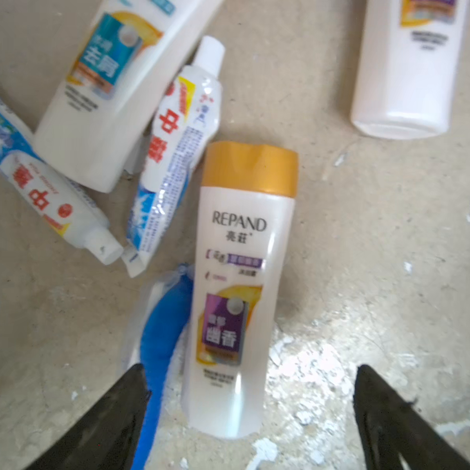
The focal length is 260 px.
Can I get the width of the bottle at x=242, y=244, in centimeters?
3.6 cm.
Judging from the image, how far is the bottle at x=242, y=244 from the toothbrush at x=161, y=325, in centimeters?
5.3 cm.
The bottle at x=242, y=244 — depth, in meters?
0.108 m.
